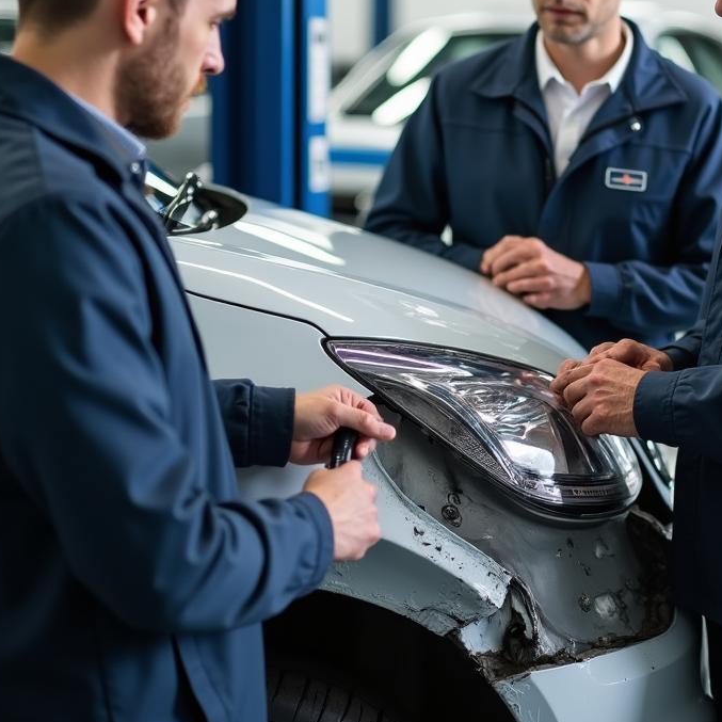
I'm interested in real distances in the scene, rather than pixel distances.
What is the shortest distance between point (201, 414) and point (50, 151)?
0.98ft

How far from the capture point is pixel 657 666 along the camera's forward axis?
194 centimetres

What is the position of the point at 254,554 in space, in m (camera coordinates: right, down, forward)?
(-0.10, 0.18, 1.26)

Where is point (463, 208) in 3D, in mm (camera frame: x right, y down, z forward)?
(227, -338, 2878)

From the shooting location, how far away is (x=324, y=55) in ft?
12.9

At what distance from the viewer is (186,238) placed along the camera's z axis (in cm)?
205

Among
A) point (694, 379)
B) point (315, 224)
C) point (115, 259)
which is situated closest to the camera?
point (115, 259)

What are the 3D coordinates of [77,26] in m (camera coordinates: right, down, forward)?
(-0.27, -0.32, 1.27)

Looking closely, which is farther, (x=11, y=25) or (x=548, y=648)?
(x=11, y=25)

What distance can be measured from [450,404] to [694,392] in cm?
35

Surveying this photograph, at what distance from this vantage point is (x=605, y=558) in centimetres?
200

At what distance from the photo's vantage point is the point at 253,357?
181cm

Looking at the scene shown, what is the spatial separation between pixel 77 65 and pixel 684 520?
118 centimetres

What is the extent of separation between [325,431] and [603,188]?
1.29 meters

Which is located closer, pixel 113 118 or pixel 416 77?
pixel 113 118

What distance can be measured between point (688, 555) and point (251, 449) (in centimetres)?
74

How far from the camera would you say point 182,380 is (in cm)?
129

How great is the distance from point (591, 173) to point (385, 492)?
3.89ft

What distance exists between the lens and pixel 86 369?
3.81ft

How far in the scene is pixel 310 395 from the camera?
5.49 ft

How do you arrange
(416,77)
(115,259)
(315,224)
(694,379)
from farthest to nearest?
(416,77) > (315,224) > (694,379) > (115,259)

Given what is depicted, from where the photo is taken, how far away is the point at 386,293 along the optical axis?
204 centimetres
